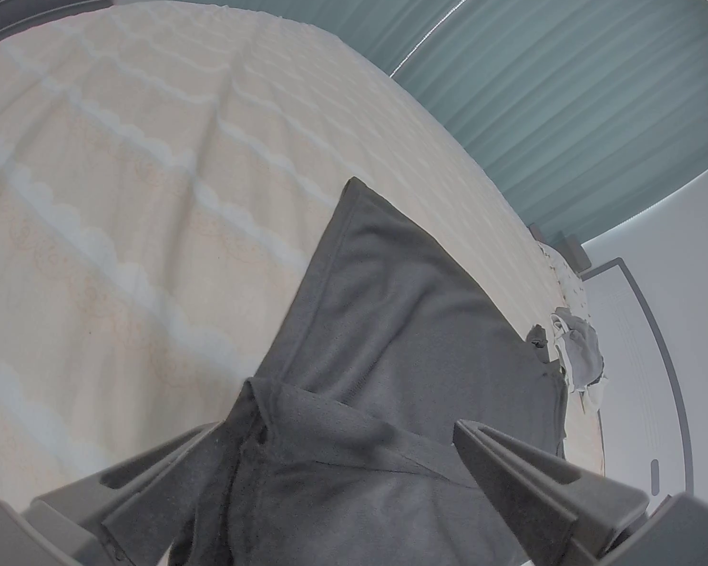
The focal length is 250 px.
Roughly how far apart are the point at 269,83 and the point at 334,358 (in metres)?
0.34

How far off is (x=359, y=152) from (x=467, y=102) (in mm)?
1329

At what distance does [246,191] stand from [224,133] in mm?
68

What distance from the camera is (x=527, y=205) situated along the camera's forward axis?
1429 mm

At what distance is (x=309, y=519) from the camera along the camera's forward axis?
3.28 inches

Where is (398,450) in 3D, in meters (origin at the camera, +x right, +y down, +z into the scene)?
(0.028, 0.099, 0.126)

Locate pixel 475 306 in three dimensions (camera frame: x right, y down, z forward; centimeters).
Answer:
(14.5, 2.6, 28.0)

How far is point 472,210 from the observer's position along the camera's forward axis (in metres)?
0.52

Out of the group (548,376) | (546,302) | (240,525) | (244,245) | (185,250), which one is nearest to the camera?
(240,525)

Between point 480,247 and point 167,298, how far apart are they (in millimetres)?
467

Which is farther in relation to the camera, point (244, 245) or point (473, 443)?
point (244, 245)

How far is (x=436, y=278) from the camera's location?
24.8 centimetres

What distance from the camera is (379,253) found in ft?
0.67

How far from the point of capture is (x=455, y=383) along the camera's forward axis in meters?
0.20

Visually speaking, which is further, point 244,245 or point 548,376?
point 548,376

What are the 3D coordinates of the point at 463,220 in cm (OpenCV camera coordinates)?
(20.1, -11.7, 43.2)

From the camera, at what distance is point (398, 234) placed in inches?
8.98

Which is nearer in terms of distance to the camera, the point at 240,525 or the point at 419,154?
the point at 240,525

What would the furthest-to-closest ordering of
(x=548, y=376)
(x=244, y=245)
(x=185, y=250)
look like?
(x=548, y=376)
(x=244, y=245)
(x=185, y=250)

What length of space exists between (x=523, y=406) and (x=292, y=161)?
1.354 ft

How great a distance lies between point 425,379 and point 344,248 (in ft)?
0.38

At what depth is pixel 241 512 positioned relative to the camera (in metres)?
0.07

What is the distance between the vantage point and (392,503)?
110 millimetres
